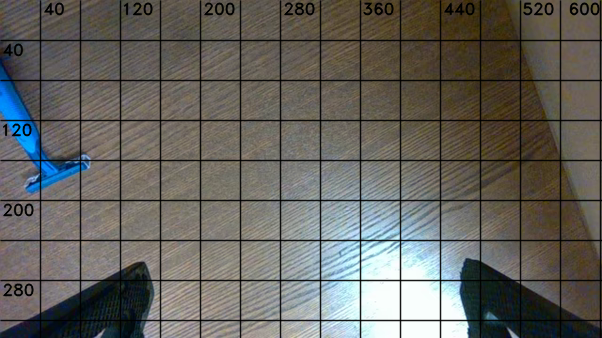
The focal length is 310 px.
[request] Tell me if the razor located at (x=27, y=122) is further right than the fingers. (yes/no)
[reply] No
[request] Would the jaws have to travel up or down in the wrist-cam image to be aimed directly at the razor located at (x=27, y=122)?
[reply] up
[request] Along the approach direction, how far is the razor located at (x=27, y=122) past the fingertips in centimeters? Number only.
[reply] 12.0
